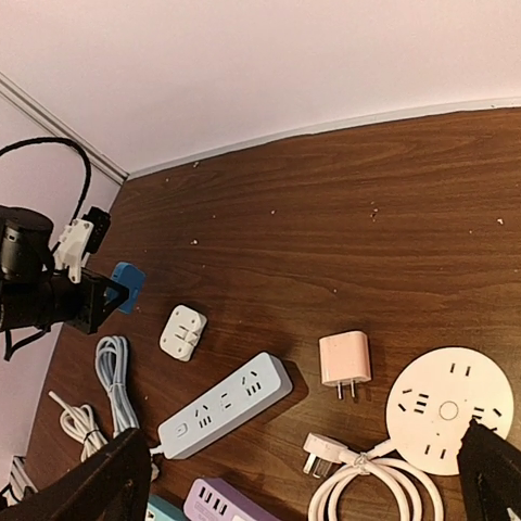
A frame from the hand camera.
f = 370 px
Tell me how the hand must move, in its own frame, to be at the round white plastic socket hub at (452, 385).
11.4 cm to the right, 10.4 cm down, 13.1 cm forward
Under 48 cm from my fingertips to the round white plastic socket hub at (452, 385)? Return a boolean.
true
